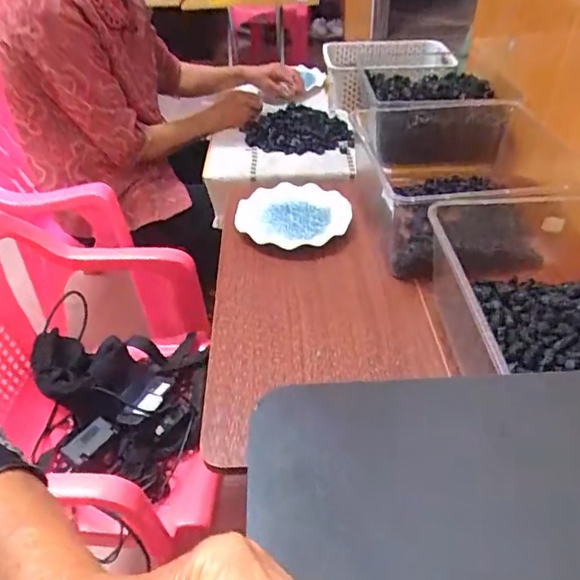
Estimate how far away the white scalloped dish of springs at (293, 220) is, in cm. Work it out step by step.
Edge pixels: (234, 217), (352, 217)
Real span ≈ 19.3 cm
Apparent span = 352 - 234 = 118 px
Focal length ≈ 520 px
Distance = focal length × real span / apparent span = 520 × 19.3 / 118 = 85.1 cm
